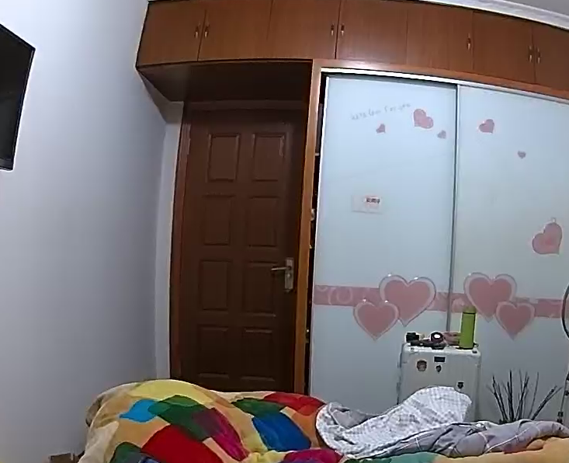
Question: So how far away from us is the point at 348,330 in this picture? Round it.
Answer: 2.3 m.

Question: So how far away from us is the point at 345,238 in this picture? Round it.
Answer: 2.3 m.

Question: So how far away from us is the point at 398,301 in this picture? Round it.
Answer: 2.3 m.

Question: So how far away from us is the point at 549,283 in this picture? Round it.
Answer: 2.2 m.

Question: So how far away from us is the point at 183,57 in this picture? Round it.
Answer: 2.5 m.

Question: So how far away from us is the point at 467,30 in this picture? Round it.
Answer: 2.3 m.

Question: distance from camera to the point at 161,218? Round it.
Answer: Around 3.1 m.

